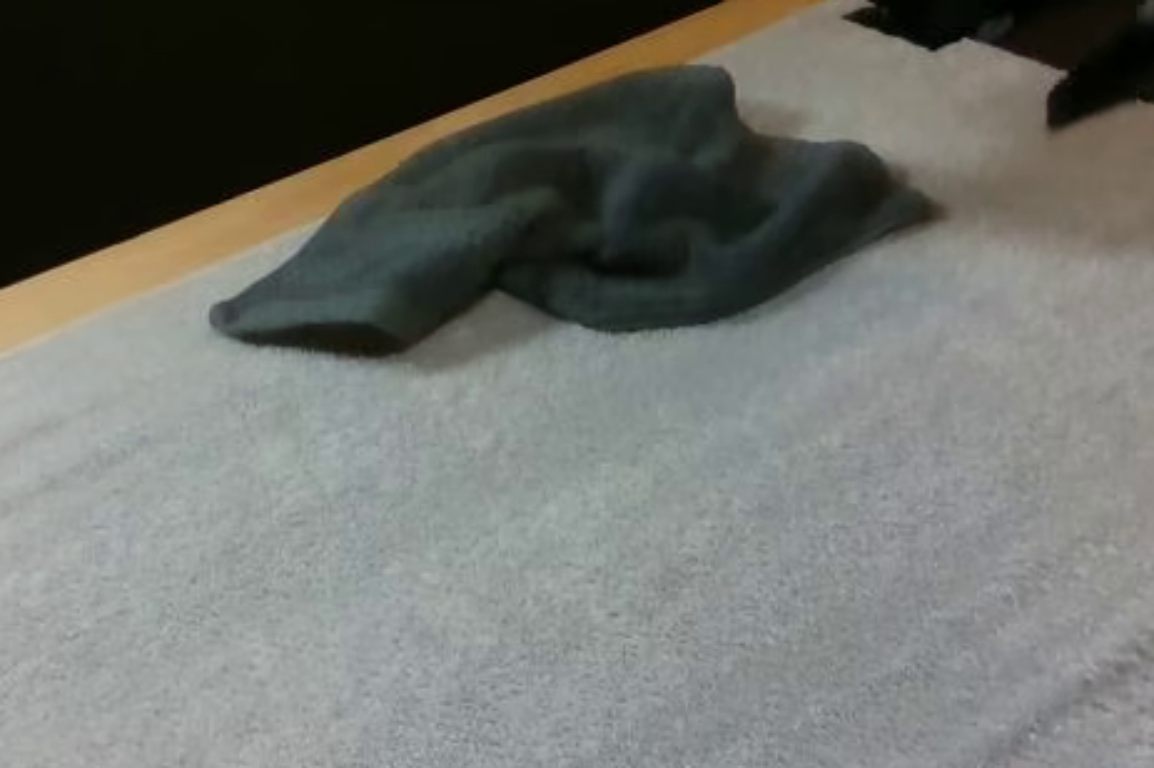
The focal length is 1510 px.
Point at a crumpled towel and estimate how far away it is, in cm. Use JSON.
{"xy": [577, 225], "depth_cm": 67.5}
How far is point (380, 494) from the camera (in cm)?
57.8
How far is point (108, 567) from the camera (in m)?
0.559
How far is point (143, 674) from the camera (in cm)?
51.6
